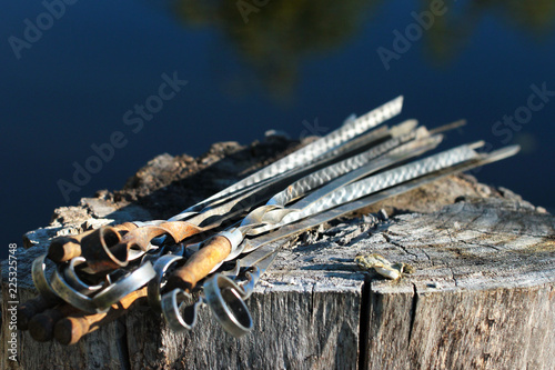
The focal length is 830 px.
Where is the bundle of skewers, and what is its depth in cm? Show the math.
Position in the image: (235, 230)
Opposite edges: (18, 323), (515, 150)
Apparent span = √((515 - 18)² + (323 - 150)²) = 526 px
Actual span ≈ 46.0 cm
Distance = focal length × actual span / apparent span = 830 × 46.0 / 526 = 72.6 cm
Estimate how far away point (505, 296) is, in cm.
73.3
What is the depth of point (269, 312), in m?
0.72
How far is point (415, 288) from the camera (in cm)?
72.0
